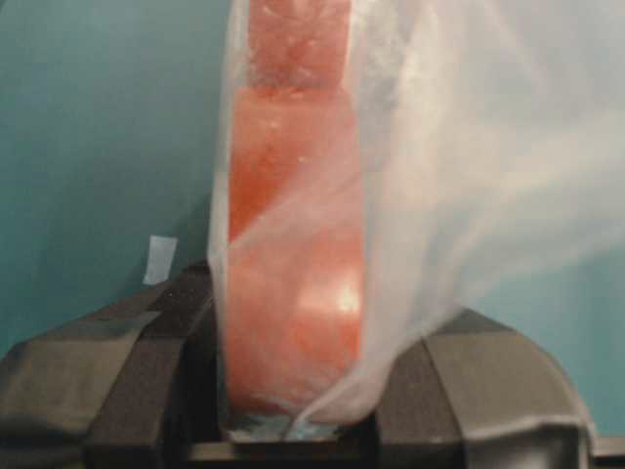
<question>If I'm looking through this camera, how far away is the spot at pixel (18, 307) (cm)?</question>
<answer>15cm</answer>
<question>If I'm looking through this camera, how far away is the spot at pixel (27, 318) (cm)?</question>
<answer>15cm</answer>
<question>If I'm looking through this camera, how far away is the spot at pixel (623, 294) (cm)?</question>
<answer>17cm</answer>
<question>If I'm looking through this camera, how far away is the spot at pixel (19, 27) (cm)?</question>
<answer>18cm</answer>
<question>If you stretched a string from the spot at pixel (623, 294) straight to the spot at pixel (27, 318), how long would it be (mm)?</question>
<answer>154mm</answer>
